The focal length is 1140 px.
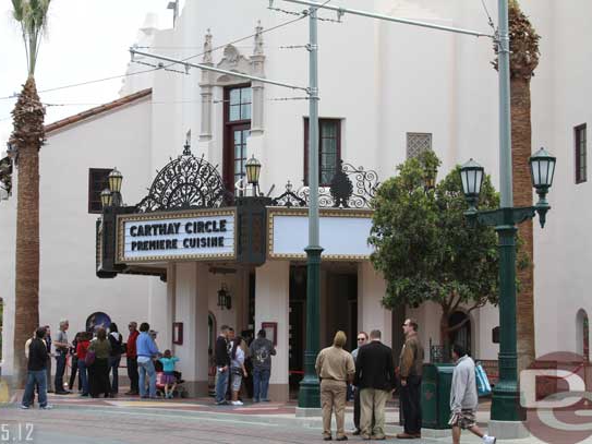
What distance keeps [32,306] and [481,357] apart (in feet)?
39.7

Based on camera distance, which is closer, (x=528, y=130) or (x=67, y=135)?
(x=528, y=130)

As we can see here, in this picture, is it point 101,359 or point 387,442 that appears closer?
point 387,442

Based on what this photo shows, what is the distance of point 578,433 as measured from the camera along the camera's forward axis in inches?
767

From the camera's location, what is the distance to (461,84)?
30.5 metres

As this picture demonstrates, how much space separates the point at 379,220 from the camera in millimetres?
24998

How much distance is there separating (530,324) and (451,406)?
26.6 feet

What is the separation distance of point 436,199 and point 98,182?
15920mm

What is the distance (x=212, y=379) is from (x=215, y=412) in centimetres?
942

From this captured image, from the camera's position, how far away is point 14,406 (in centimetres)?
2464

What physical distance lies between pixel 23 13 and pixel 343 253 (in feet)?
40.8

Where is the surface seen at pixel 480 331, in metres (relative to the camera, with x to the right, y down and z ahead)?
(4.79, 2.84, 29.57)

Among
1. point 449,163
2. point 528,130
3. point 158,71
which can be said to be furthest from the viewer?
point 158,71

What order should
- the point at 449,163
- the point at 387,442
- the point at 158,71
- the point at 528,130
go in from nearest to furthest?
the point at 387,442, the point at 528,130, the point at 449,163, the point at 158,71

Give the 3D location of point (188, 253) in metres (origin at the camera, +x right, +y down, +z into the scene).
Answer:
(-2.68, 0.78, 28.17)

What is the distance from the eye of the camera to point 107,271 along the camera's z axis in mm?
30308

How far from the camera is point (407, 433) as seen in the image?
1917cm

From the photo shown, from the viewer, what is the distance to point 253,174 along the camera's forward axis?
89.1 ft

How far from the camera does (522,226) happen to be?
25.3 metres

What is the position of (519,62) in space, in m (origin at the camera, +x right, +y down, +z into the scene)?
(4.87, -3.47, 24.80)

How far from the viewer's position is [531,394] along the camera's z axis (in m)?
24.3

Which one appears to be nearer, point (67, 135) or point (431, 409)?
point (431, 409)

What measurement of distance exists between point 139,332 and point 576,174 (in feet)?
39.2
